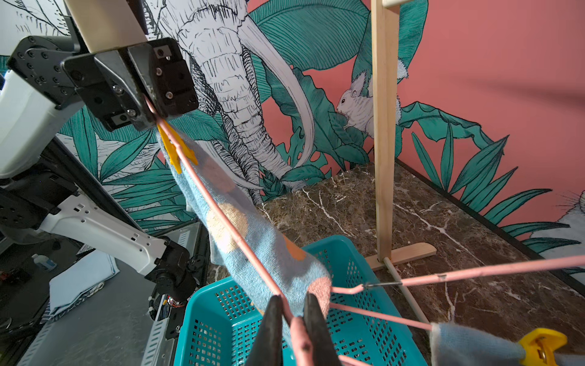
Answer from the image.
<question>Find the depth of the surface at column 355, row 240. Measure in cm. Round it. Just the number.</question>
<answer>54</answer>
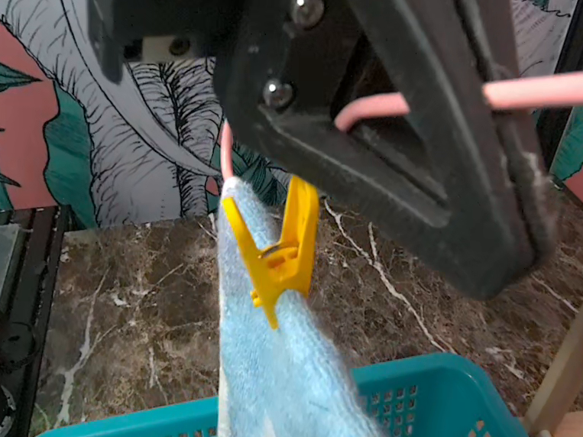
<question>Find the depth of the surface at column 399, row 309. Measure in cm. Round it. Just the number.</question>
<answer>58</answer>
